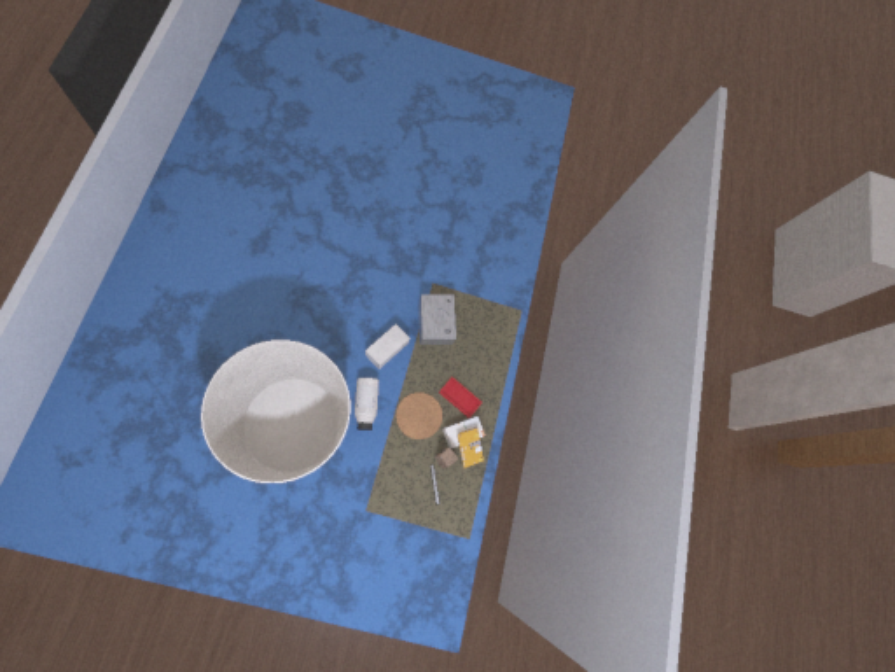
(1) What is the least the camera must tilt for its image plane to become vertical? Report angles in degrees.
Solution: 71
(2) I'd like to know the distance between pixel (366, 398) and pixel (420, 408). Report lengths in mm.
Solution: 119
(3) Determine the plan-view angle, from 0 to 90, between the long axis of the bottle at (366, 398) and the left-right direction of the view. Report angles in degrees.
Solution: 88
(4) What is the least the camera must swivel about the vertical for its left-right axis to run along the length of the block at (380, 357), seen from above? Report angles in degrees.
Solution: 45
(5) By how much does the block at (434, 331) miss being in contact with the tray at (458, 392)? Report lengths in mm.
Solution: 73
